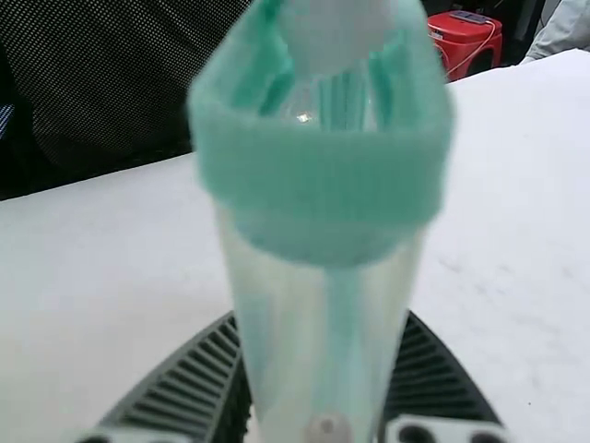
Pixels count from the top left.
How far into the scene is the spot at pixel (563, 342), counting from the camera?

0.24 m

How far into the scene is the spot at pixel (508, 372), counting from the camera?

0.23 m

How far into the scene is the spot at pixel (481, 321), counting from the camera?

0.25 m

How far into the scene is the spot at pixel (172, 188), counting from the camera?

0.38 m

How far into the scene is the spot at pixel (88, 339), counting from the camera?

0.28 m

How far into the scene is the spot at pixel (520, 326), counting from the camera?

0.25 m

